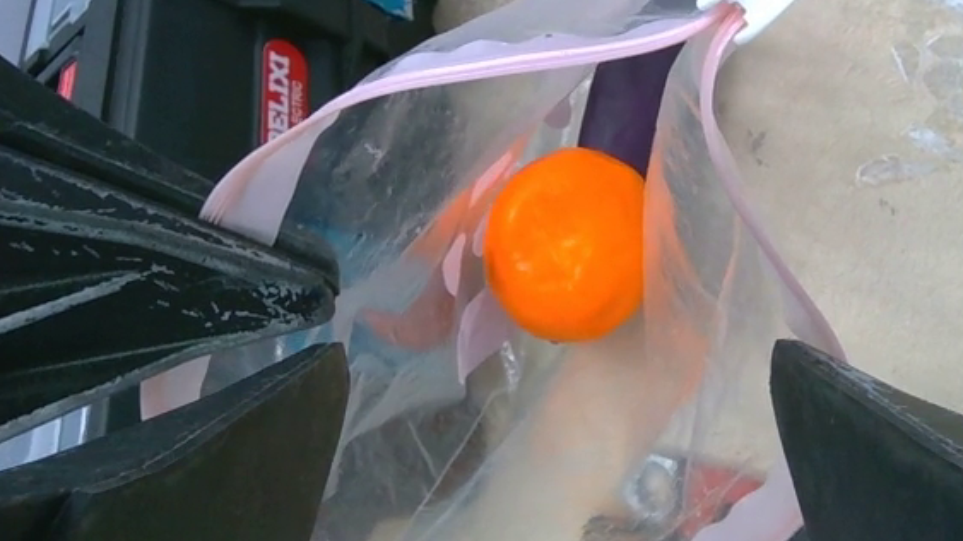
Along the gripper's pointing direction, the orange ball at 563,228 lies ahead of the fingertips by 0.13 meters.
